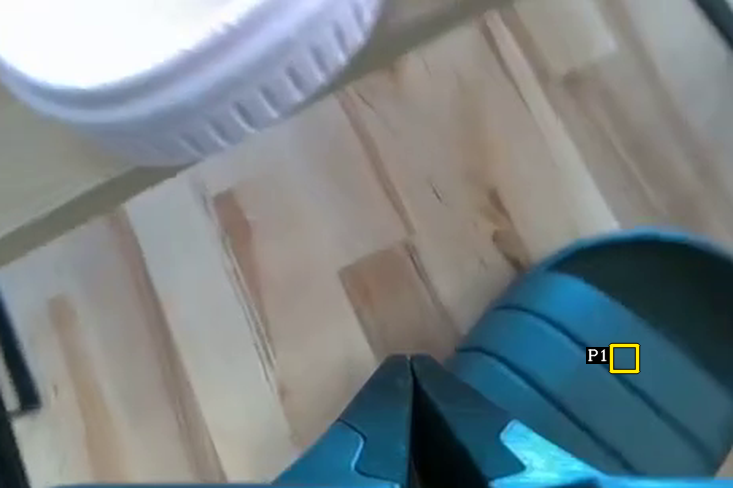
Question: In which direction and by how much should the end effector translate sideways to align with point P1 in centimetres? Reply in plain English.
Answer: For point P1: 8.1 centimetres to the right.

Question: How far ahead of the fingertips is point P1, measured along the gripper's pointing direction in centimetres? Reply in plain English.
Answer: Around 6.5 centimetres forward.

